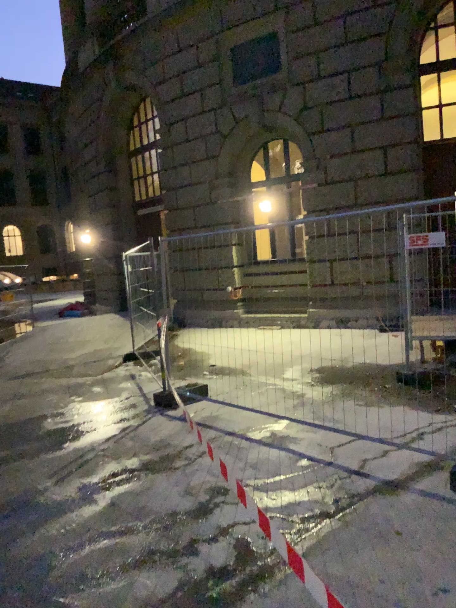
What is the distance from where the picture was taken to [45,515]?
339 cm

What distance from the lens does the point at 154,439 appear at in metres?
4.68

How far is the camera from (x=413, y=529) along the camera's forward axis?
293 cm

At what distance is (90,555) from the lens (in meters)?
2.89

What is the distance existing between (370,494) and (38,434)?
323cm

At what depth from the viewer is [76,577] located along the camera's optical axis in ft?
8.87

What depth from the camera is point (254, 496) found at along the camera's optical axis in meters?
3.46

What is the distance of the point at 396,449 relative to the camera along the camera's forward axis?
4.14 m

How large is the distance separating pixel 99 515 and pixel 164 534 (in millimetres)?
539

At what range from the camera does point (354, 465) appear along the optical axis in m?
3.86

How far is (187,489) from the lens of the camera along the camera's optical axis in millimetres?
3658

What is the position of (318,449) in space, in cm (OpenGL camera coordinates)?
(76, -127, -423)

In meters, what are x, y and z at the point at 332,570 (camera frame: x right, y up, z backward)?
(0.54, -1.39, -2.57)

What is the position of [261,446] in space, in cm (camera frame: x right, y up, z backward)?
(30, -128, -435)

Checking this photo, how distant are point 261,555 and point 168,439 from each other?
2.01 m
